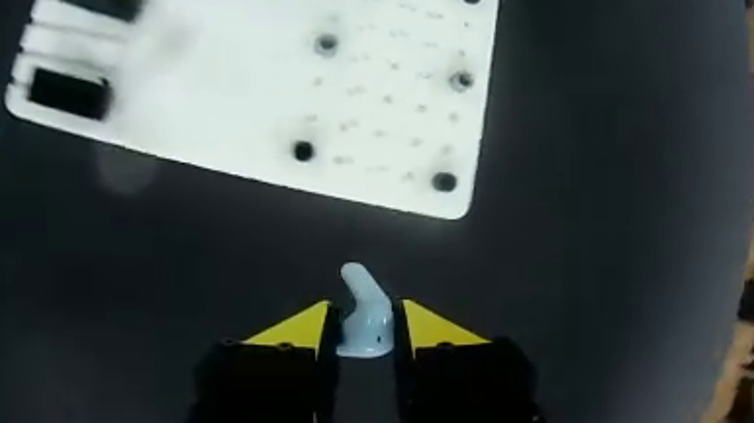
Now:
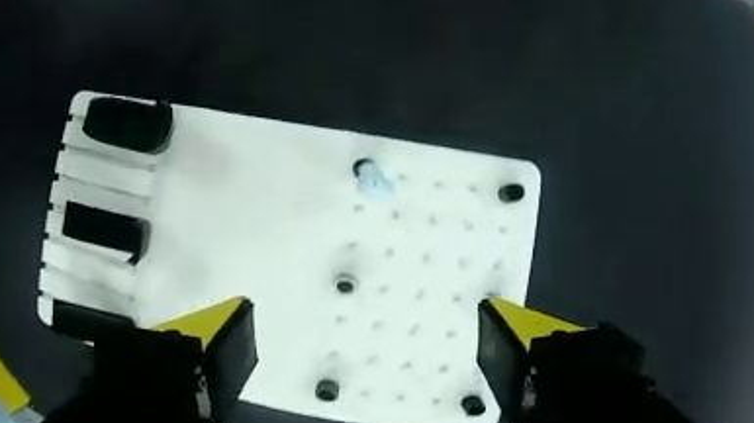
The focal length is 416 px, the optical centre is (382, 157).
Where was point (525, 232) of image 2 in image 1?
[486, 29]
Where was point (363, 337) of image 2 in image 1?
[339, 101]
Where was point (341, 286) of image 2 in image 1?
[324, 44]
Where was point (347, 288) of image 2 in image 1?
[329, 47]
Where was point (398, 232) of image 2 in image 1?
[375, 11]
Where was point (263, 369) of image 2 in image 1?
[241, 126]
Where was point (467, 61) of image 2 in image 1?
out of view
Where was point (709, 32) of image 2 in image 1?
out of view
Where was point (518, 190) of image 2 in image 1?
out of view
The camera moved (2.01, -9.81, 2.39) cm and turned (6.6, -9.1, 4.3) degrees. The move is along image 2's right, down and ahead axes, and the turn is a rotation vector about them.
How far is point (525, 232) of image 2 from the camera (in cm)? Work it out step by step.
Same point in image 1: (486, 29)
Lens distortion: too large to triangulate
Depth by eye ≈ 21.6 cm
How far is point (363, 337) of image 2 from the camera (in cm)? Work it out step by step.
Same point in image 1: (339, 101)
Lens distortion: too large to triangulate
Depth by eye ≈ 20.3 cm
